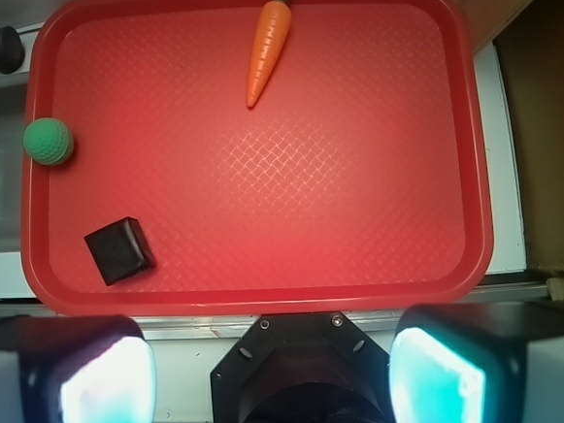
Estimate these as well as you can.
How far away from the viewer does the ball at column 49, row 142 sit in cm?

25.6 cm

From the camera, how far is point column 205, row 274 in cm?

27.7 cm

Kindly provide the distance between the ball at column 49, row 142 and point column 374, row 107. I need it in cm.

29.0 cm

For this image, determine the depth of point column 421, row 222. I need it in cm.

28.8 cm

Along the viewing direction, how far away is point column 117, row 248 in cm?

25.6 cm

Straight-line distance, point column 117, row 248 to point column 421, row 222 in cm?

26.3 cm

